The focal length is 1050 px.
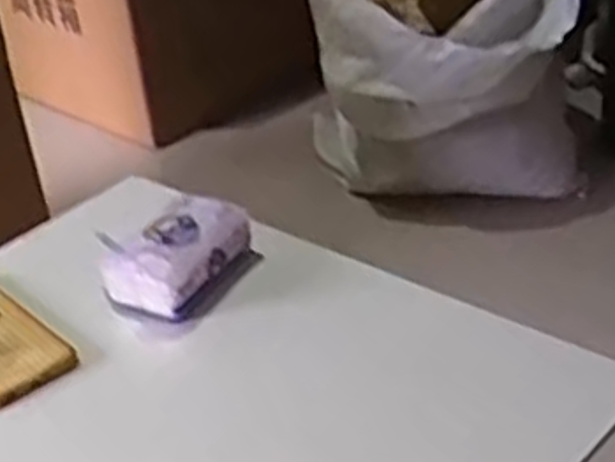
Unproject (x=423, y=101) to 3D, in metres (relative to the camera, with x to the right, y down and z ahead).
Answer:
(0.182, -0.201, 1.684)

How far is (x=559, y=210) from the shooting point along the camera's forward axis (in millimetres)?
1804

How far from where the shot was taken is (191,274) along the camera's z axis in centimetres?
75.4

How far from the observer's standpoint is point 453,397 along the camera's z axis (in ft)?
2.414

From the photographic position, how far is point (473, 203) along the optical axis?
1.822m

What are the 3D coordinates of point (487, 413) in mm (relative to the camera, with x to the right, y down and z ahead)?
(124, 126, 722)

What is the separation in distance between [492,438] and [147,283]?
0.267 m

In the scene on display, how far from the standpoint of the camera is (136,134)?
2210 millimetres

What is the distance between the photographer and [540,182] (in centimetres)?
182.3

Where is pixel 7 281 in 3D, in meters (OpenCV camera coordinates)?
(-0.238, 0.040, 0.823)

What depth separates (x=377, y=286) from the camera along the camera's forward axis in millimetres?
784

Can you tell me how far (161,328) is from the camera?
0.760 m

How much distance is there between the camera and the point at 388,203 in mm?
1882
